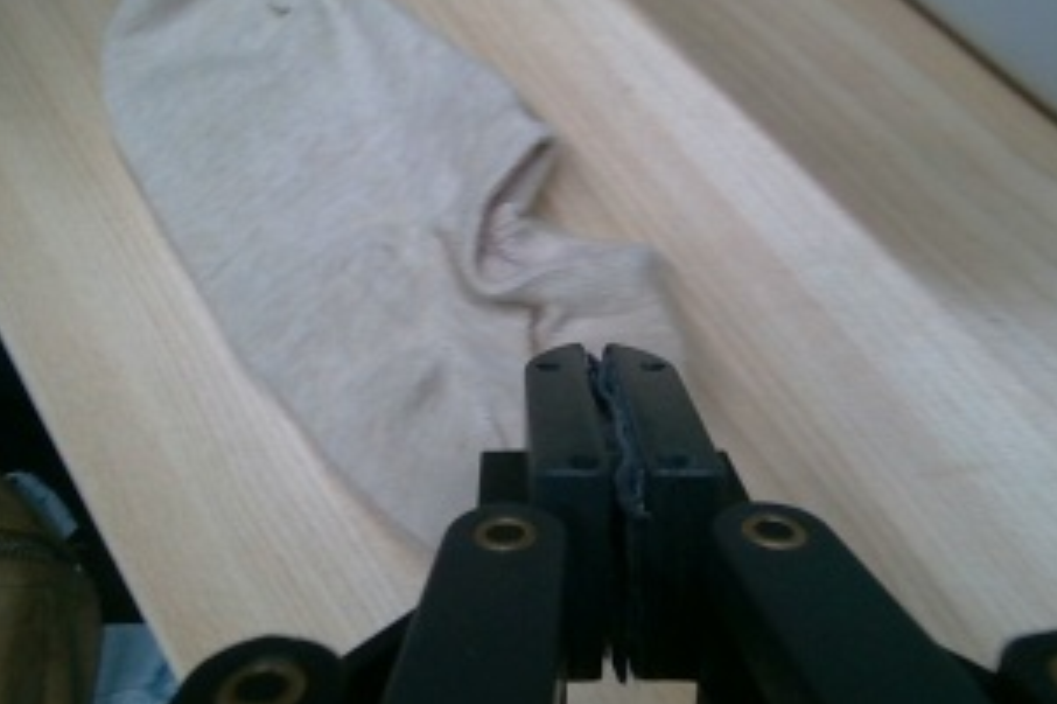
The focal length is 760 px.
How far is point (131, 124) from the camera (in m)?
0.202
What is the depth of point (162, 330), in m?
0.185
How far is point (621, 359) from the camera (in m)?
0.086
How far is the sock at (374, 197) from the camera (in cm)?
18.3
